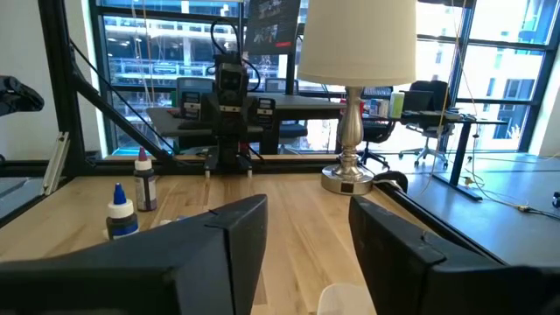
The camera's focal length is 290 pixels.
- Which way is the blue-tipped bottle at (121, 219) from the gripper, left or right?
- Left.
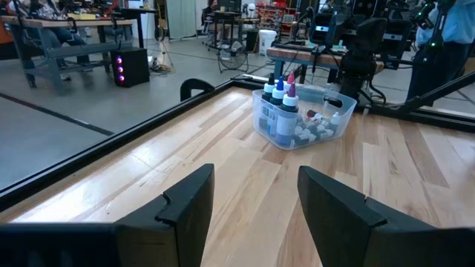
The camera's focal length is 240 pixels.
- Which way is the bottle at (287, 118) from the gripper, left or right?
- Right.
